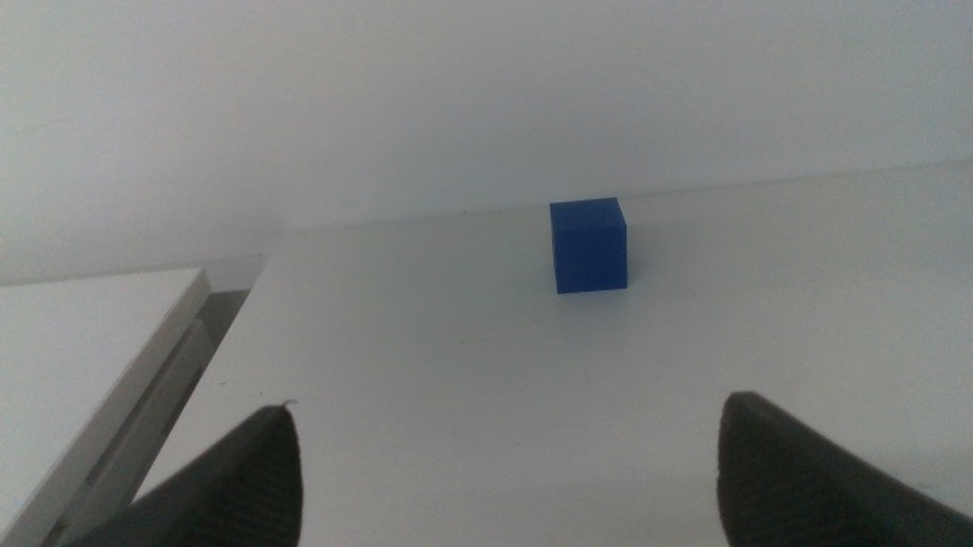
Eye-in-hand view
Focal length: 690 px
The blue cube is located 38 cm from the end effector's fingertips.
